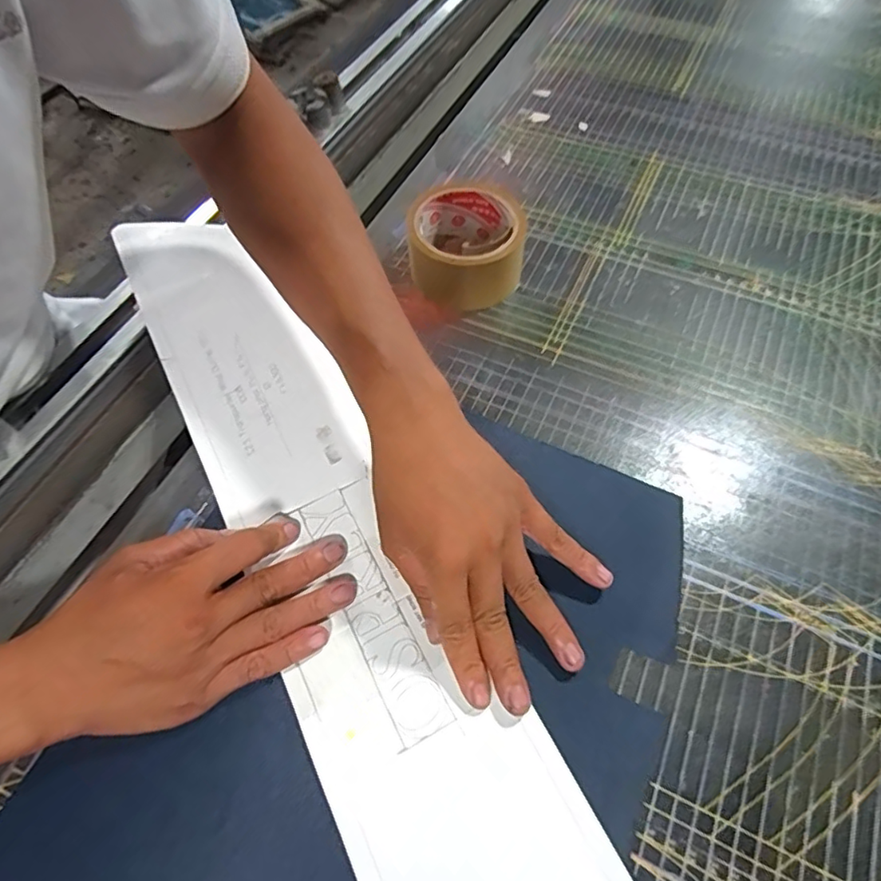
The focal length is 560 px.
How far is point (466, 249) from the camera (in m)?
0.431
